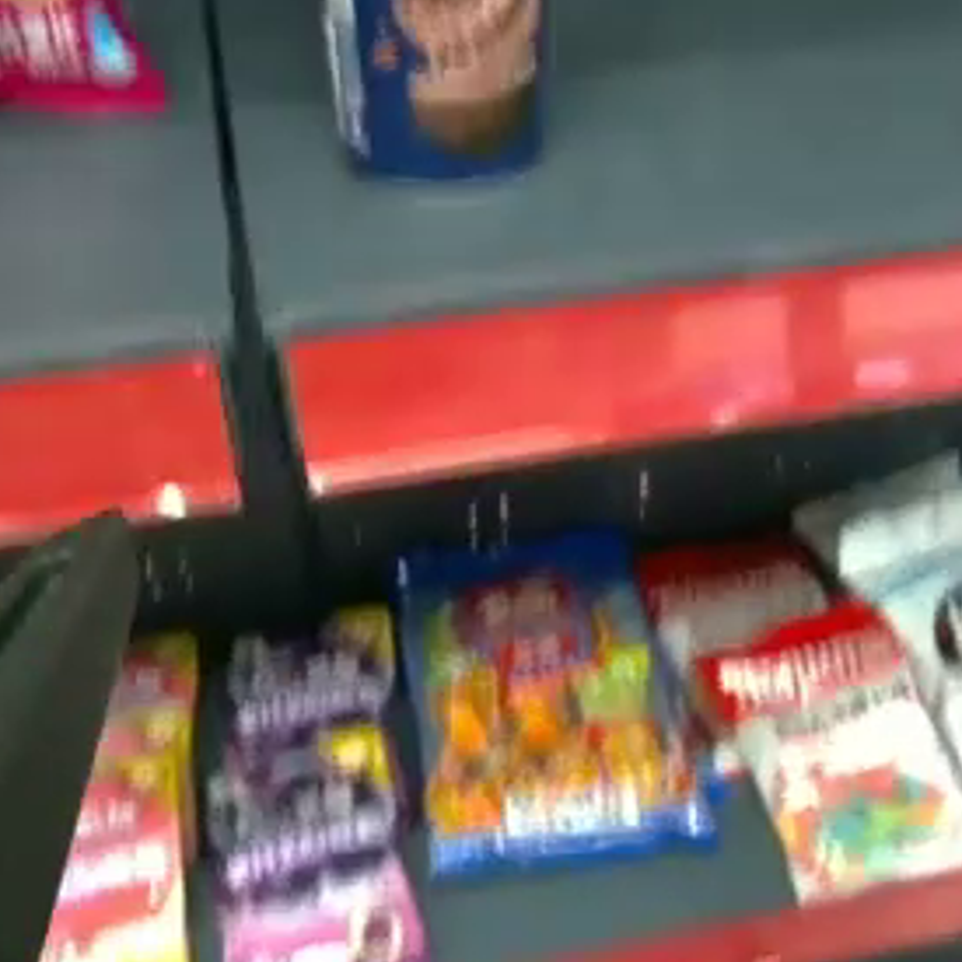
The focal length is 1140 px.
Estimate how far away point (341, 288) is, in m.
0.310
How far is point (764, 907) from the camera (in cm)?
63.6
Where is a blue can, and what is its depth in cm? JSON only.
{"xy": [435, 15], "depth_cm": 31.7}
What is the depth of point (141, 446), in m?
0.300
